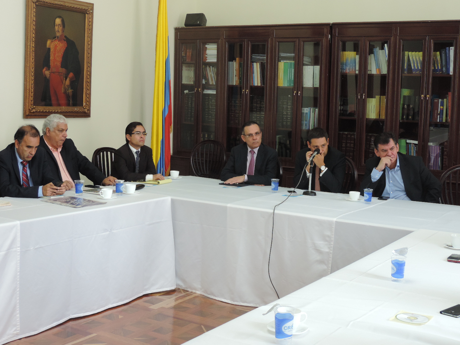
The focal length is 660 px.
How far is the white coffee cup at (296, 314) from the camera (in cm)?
238.6
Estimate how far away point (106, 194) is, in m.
5.143
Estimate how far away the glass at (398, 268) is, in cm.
305.9
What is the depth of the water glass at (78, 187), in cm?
535.9
